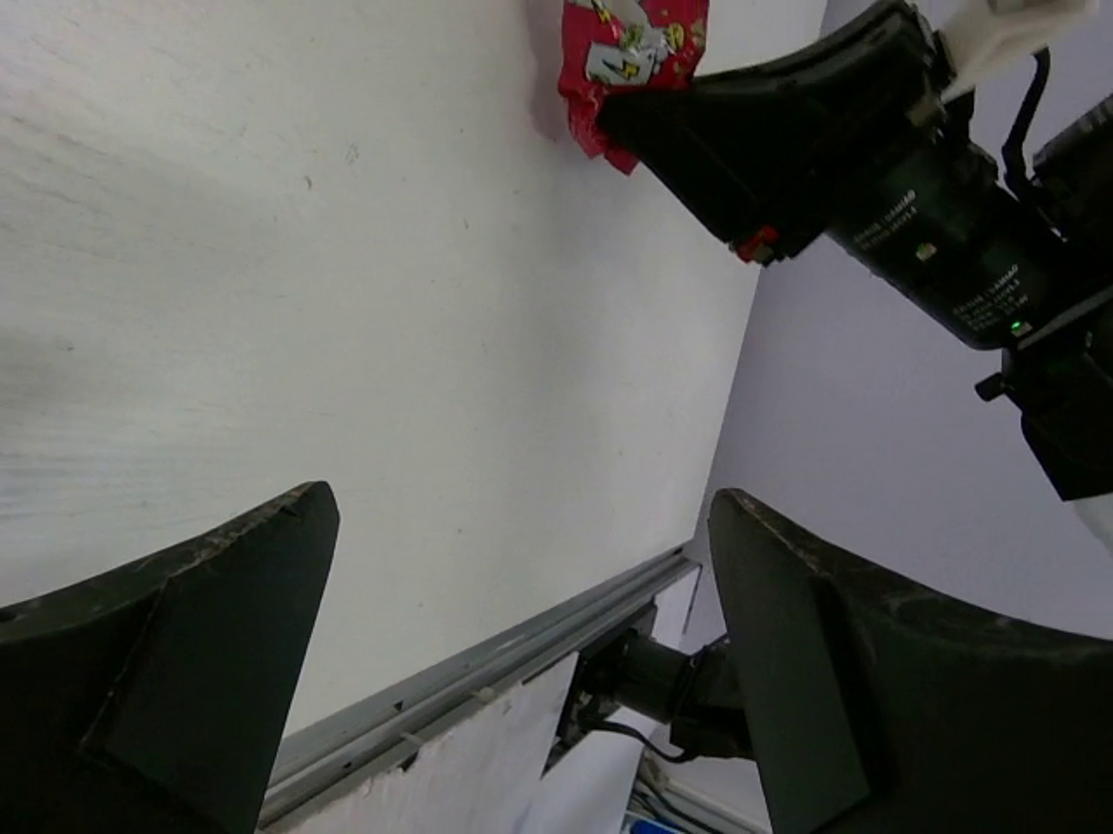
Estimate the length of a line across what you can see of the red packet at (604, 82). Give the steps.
Real span ≈ 4.9 cm
Endpoints: (560, 80), (682, 87)
Apparent span = sqrt((682 - 560)^2 + (87 - 80)^2) = 122 px
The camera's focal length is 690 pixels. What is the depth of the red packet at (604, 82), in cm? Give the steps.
Distance = focal length * real span / apparent span = 690 * 4.9 / 122 = 27.7 cm
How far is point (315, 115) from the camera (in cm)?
19.2
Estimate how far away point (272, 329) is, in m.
0.197
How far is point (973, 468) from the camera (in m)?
0.738
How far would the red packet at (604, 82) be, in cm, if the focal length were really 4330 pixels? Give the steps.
Distance = focal length * real span / apparent span = 4330 * 4.9 / 122 = 173.9 cm
